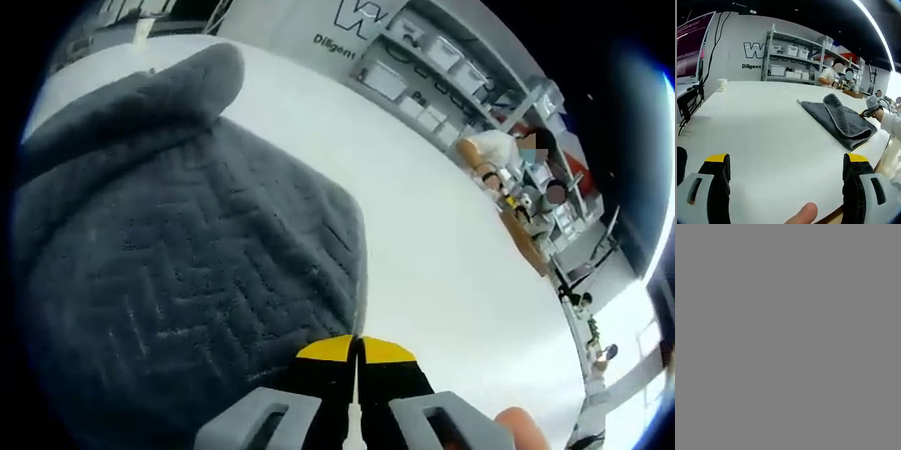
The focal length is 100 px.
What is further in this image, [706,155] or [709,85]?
[709,85]

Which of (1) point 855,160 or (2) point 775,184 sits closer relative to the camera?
(1) point 855,160

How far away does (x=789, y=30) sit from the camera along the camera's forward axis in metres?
2.241

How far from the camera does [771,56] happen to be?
243.7cm

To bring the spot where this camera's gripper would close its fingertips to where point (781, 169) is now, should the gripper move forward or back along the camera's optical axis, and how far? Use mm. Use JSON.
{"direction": "forward", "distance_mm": 41}

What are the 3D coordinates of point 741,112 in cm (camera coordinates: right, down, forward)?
(-18.0, 0.3, 34.2)

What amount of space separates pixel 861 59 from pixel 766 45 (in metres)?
4.430

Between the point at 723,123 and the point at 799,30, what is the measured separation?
3.432 metres

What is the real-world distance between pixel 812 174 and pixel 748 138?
17.4cm

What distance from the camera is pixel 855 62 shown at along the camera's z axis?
3831mm

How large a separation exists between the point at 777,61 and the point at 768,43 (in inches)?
24.76

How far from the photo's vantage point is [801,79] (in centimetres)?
262.8

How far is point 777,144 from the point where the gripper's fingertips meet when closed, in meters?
0.113

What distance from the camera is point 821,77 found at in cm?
165.7

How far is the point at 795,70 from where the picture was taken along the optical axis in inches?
102.46

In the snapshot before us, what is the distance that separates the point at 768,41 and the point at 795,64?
44.70 inches

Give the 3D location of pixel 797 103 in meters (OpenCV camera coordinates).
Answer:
(0.047, -0.050, 0.537)

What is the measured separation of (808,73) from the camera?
2733 millimetres

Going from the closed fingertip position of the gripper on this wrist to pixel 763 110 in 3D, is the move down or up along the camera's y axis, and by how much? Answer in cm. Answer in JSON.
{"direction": "up", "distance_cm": 5.5}

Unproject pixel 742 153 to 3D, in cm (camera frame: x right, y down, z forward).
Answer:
(-9.9, 8.9, 18.2)

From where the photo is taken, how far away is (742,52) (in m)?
2.056

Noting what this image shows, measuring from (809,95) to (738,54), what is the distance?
2386 mm

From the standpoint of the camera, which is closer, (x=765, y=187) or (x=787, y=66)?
(x=765, y=187)

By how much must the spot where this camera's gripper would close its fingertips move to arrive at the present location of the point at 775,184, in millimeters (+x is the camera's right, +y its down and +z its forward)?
(-14, 73, 9)

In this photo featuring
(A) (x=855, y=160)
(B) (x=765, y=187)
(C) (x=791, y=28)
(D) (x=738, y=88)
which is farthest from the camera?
(C) (x=791, y=28)

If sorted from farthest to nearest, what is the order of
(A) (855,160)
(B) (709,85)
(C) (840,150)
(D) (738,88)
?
1. (B) (709,85)
2. (D) (738,88)
3. (C) (840,150)
4. (A) (855,160)

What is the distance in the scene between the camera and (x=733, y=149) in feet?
0.601
